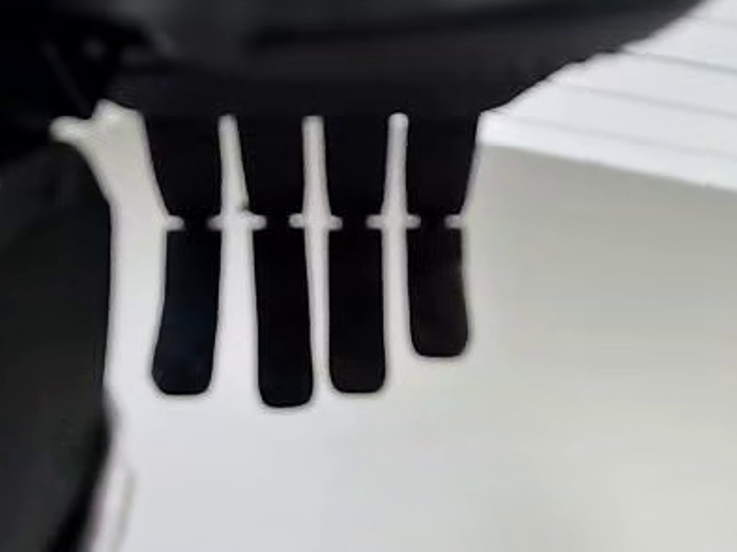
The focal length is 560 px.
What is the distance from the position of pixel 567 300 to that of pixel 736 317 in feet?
0.602

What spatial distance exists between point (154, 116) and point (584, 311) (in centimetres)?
61.8

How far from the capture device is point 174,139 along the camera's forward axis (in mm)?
105

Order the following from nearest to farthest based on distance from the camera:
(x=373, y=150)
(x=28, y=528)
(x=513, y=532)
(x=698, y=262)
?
1. (x=28, y=528)
2. (x=373, y=150)
3. (x=513, y=532)
4. (x=698, y=262)

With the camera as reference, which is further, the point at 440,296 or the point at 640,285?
the point at 640,285

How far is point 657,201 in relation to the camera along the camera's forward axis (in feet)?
2.591

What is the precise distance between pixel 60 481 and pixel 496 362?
1.837 ft

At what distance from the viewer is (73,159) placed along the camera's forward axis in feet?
0.230

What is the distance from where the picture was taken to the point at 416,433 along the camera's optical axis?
56.4 centimetres

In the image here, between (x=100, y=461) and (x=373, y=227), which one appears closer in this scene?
(x=100, y=461)

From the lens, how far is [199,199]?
0.378 ft

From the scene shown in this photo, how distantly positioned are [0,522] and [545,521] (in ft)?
1.713

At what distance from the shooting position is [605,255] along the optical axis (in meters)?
0.700

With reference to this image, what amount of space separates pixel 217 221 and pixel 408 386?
0.492 m

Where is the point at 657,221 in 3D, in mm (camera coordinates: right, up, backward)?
(378, 72, -757)

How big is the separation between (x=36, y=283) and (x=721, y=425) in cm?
64.5

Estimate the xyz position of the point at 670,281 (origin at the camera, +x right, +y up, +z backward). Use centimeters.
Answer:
(35.2, -0.6, -67.8)

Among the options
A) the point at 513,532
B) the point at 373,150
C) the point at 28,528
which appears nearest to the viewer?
the point at 28,528

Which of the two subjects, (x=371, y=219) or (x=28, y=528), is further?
(x=371, y=219)

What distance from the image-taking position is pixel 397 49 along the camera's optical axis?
5.7 cm

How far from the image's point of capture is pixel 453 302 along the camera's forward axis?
12.2cm

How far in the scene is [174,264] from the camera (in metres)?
0.116

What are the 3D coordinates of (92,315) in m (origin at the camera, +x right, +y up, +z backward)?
(-0.038, -0.005, -0.077)
